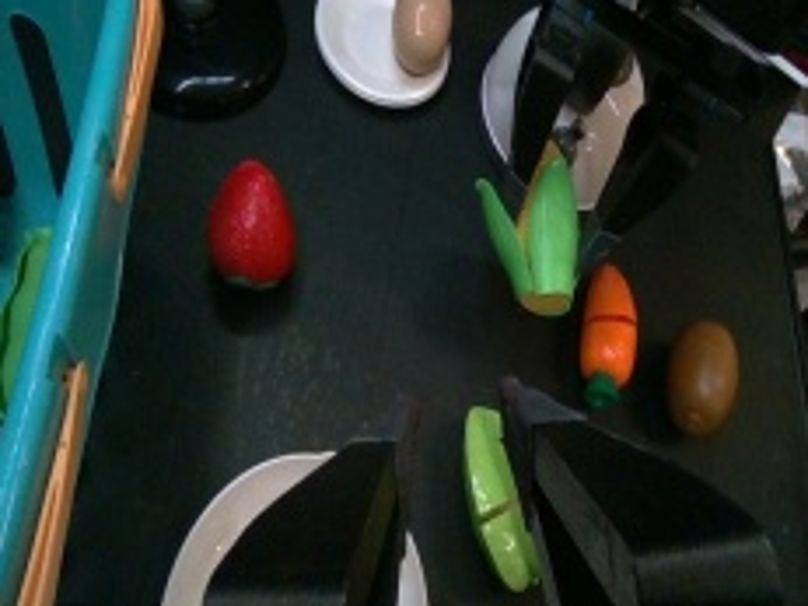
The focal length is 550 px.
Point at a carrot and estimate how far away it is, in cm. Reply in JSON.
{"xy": [613, 331], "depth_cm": 36.3}
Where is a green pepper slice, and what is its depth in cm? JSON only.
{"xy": [498, 499], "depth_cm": 30.1}
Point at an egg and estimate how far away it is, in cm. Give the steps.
Position in the image: (421, 19)
Endpoints: (393, 22), (449, 22)
Span in pixels = 449 - 393 = 56 px
Physical span ≈ 4.2 cm
Depth = focal length · physical span / span in pixels = 550 · 4.2 / 56 = 41.2 cm
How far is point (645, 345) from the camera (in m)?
0.411
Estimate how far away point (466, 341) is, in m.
0.364
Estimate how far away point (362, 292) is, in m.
0.356
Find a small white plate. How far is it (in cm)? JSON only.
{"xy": [379, 33], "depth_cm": 43.2}
